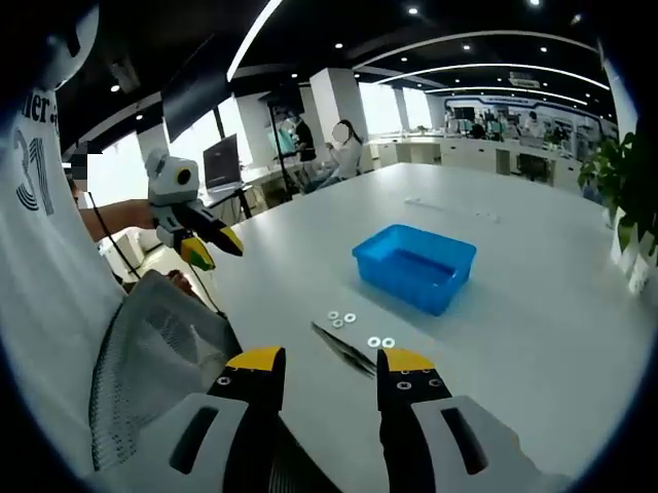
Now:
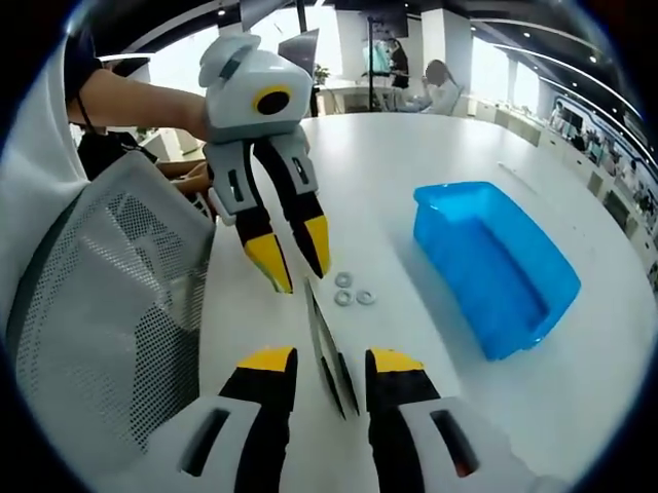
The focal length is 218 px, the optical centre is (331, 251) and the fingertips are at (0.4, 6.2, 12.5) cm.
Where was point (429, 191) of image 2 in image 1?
[361, 247]
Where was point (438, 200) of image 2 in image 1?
[369, 250]
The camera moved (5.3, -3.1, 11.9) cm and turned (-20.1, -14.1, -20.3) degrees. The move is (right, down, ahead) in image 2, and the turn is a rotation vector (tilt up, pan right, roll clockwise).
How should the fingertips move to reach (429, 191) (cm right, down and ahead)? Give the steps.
Match in image 1: (361, 247)
Lens distortion: small
Corrected for the turn = (361, 247) rotated by (20.1, 14.1, 20.3) degrees = (436, 188)
Disparity in x = 436 - 429 = 7 px, too small to triangulate
Estimated depth ≈ 18.8 cm
Right of the camera ≈ 9.4 cm
Down from the camera ≈ -5.7 cm
Offset = (right, down, depth) - fingertips = (9.4, -5.7, 18.8) - (0.4, 6.2, 12.5) = (9.0, -11.9, 6.3) cm
Between the fingers? no
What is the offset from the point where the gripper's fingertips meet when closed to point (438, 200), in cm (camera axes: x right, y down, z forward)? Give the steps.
Match in image 1: (369, 250)
Lens distortion: too large to triangulate
Estimated depth ≈ 19.7 cm
Right of the camera ≈ 10.8 cm
Down from the camera ≈ -5.1 cm
Offset = (right, down, depth) - fingertips = (10.8, -5.1, 19.7) - (0.4, 6.2, 12.5) = (10.4, -11.3, 7.2) cm
Between the fingers? no
